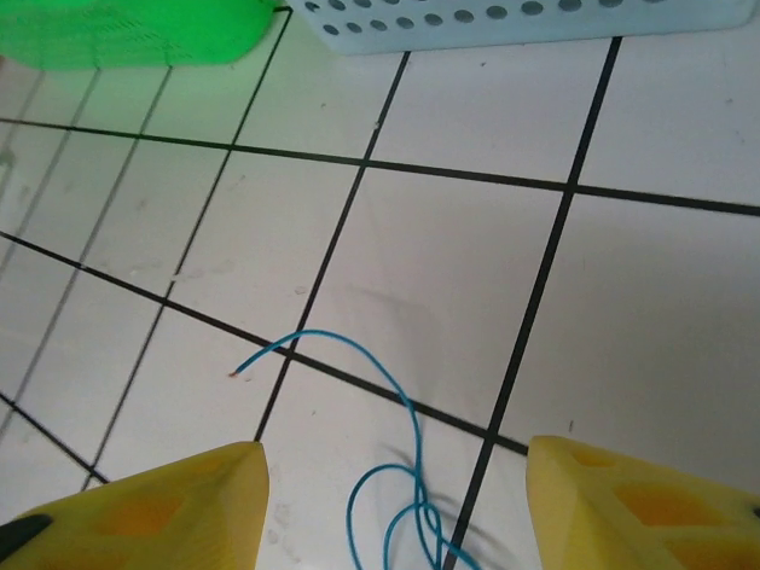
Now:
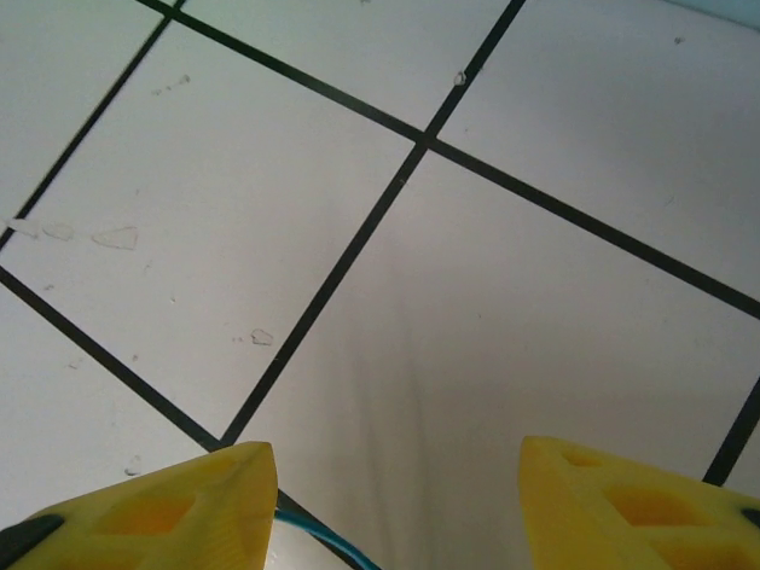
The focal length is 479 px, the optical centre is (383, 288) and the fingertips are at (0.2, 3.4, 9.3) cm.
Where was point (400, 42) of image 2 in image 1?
[343, 119]
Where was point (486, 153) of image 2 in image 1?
[398, 158]
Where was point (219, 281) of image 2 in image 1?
[275, 270]
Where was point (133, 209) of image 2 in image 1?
[229, 250]
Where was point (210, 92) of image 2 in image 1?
[256, 179]
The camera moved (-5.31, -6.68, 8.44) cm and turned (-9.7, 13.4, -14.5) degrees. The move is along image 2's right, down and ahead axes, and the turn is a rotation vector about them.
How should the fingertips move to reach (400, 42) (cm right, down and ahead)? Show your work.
In image 1: (343, 119)
Lens distortion: small
With the camera's turn undone = (343, 119) rotated by (9.7, -13.4, 14.5) degrees = (280, -8)
Shift in x = 280 − 400 = -120 px
Pixels from centre = 280 − 383 = -103 px
Depth = (focal length × move right − pixels from centre × move ahead) / shift = (479 × (-5.31) − (-103) × 8.44) / (-120) = (-2543.49 − (-869.32)) / (-120) = -1674.17 / (-120) = 14.0 cm
Right of the camera = (x − centre x) × depth / focal length = (400 − 383) × 14.0 / 479 = 0.5 cm
Down from the camera = (y − centre y) × depth / focal length = (42 − 288) × 14.0 / 479 = -7.2 cm
Offset = (right, down, depth) − fingertips = (0.5, -7.2, 14.0) − (0.2, 3.4, 9.3) = (0.3, -10.6, 4.7) cm
Is that point where the fingertips would close? no
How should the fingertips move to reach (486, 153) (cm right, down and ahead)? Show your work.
In image 1: (398, 158)
Lens distortion: small
With the camera's turn undone = (398, 158) rotated by (9.7, -13.4, 14.5) degrees = (329, 58)
Shift in x = 329 − 486 = -157 px
Pixels from centre = 329 − 383 = -54 px
Depth = (focal length × move right − pixels from centre × move ahead) / shift = (479 × (-5.31) − (-54) × 8.44) / (-157) = (-2543.49 − (-455.76)) / (-157) = -2087.73 / (-157) = 13.3 cm
Right of the camera = (x − centre x) × depth / focal length = (486 − 383) × 13.3 / 479 = 2.9 cm
Down from the camera = (y − centre y) × depth / focal length = (153 − 288) × 13.3 / 479 = -3.7 cm
Offset = (right, down, depth) − fingertips = (2.9, -3.7, 13.3) − (0.2, 3.4, 9.3) = (2.7, -7.1, 4.0) cm
Is that point where the fingertips would close? no
